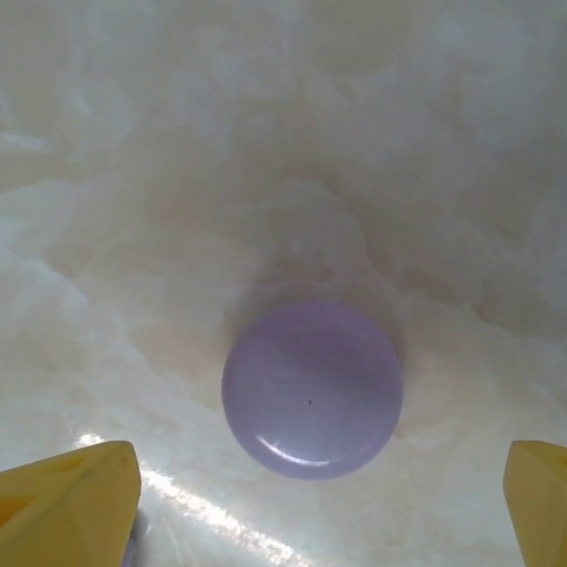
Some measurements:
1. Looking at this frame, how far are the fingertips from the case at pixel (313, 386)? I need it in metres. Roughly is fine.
Close to 0.03 m.
